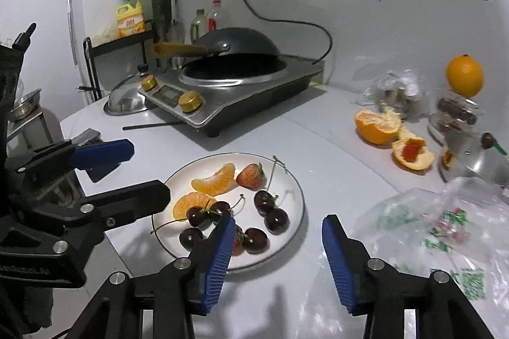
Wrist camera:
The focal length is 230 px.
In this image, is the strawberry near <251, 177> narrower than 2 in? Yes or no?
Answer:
yes
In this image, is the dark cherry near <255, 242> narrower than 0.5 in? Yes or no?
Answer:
no
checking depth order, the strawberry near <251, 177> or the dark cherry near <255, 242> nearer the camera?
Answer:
the dark cherry
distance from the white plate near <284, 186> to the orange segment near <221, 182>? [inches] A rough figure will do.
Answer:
3 in
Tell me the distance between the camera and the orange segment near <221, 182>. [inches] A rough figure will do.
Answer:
12 in
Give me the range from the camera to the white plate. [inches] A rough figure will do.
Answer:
12 in
